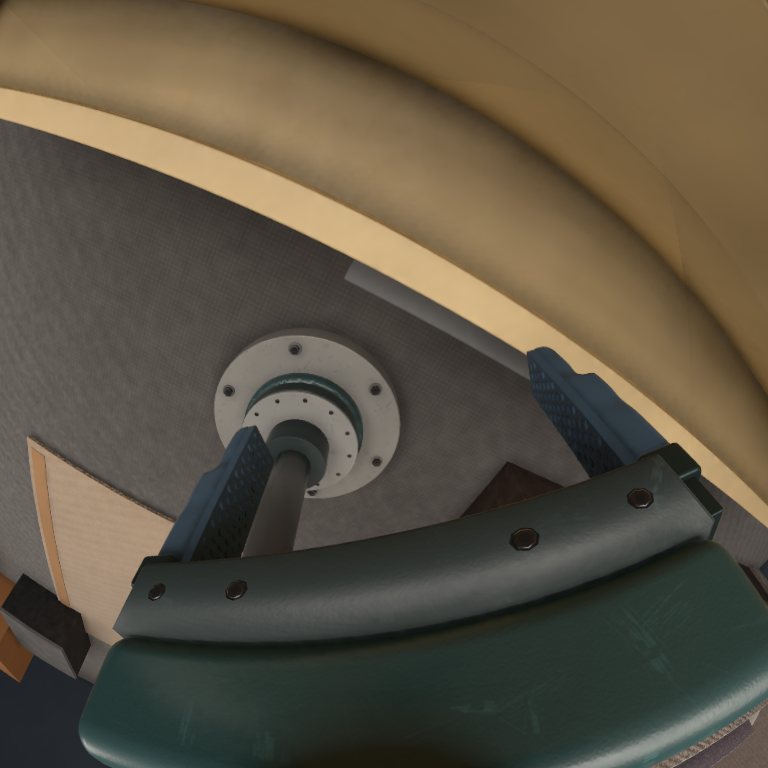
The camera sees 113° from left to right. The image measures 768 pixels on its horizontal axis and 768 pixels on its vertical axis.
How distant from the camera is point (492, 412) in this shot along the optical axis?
0.802 m

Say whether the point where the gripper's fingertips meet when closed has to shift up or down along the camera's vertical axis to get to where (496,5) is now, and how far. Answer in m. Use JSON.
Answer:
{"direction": "up", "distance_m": 0.211}

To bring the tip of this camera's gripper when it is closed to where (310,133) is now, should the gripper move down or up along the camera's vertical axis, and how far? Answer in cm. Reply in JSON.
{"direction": "up", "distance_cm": 26.2}

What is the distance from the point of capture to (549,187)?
0.356 meters

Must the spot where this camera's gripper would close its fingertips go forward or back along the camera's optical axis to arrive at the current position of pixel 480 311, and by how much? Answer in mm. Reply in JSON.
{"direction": "forward", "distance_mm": 102}

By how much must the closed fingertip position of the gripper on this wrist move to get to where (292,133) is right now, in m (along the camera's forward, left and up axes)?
(0.179, 0.096, 0.264)

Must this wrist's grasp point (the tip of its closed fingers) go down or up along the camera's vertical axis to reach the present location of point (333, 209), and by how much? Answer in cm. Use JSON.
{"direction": "up", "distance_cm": 11.9}

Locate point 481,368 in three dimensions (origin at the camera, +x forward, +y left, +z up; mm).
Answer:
(758, -193, 31)

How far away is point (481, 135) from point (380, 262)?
8.86 inches

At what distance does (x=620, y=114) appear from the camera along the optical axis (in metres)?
0.170

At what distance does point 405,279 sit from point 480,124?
23.1 centimetres

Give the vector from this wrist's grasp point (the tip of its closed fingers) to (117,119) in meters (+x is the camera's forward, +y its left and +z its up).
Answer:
(0.032, 0.191, 0.197)

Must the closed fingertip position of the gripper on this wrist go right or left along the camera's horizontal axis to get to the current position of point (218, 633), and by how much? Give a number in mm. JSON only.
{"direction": "left", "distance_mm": 31}

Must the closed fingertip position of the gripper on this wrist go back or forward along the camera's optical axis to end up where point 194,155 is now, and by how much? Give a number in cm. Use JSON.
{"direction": "forward", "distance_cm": 5.1}

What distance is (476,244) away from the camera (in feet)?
1.265

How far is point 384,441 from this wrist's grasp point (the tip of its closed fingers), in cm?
62.9

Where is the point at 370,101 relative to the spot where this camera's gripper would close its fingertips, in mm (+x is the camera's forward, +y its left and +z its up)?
(167, 17, 293)

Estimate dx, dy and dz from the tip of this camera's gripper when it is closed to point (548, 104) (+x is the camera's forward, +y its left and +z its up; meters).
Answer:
(0.073, -0.122, 0.224)

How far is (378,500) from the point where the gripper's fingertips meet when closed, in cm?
79.5

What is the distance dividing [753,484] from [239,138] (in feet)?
3.671
